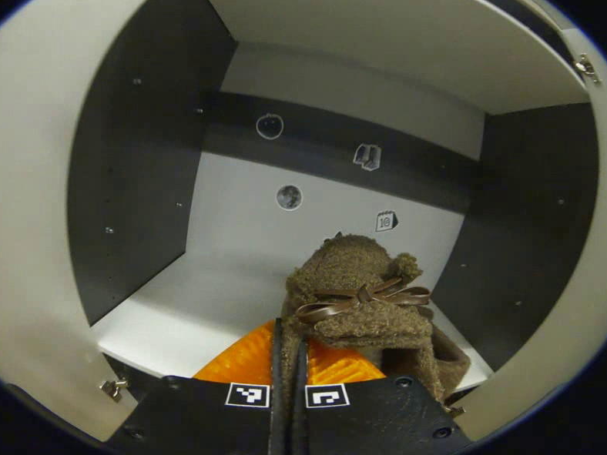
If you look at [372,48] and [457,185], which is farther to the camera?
[457,185]

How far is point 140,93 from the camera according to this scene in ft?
0.530

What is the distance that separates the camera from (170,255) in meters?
0.373

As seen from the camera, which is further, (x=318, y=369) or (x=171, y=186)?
(x=171, y=186)

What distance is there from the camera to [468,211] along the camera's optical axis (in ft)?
1.252

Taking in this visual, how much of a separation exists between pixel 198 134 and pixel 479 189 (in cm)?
48.9

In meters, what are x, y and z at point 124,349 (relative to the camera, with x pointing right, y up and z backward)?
(-0.180, -0.148, -0.172)

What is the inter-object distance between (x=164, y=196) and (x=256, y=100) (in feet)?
0.711

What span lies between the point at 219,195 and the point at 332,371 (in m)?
0.366

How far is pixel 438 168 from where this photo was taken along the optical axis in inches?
14.25

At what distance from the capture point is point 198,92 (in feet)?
0.894

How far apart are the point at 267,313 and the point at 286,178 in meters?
0.236

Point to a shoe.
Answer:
[356,293]

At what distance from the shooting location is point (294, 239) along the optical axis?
0.422m

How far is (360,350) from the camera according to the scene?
10.8 cm

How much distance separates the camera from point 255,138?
356mm

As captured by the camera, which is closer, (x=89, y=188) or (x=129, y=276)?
(x=89, y=188)

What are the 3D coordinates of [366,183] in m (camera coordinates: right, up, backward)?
(0.101, 0.078, -0.378)
